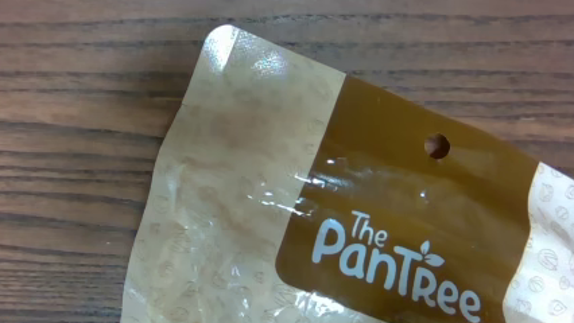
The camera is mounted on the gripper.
The distance from the camera to the surface at (495, 14) is 14 cm.
From where the picture was taken, the surface at (161, 151) is about 13 cm away.
The z-distance from the camera to the surface at (258, 88) is 14 cm.
The surface at (484, 146) sits 14 cm from the camera.
The surface at (245, 290) has a depth from the camera of 12 cm.
